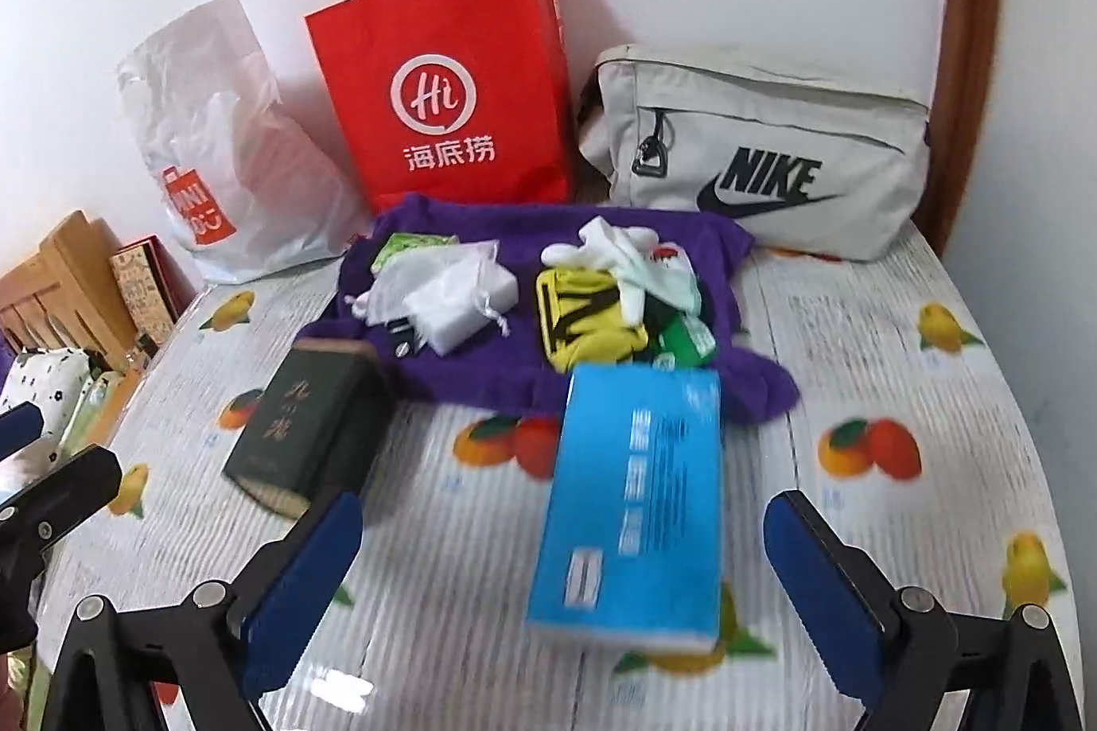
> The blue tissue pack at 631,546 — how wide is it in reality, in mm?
84 millimeters
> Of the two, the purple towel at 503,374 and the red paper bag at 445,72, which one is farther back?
the red paper bag
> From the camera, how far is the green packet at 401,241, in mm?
439 millimeters
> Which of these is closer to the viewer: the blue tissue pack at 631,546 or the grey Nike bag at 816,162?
the blue tissue pack
